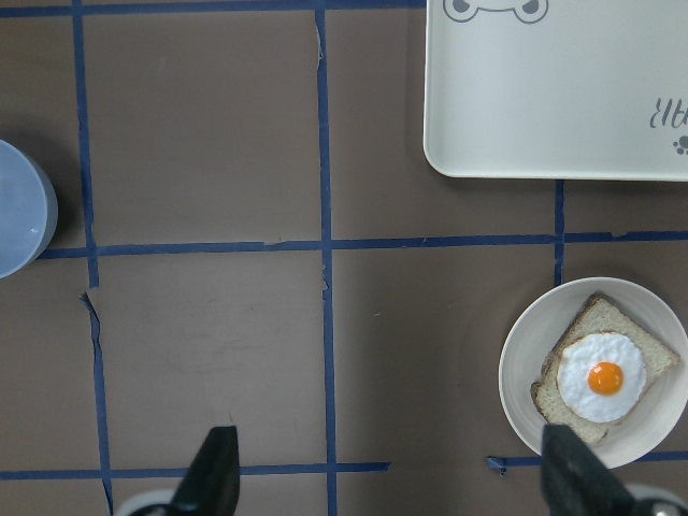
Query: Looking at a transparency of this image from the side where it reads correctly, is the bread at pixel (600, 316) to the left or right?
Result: right
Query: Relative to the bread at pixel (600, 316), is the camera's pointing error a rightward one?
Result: no
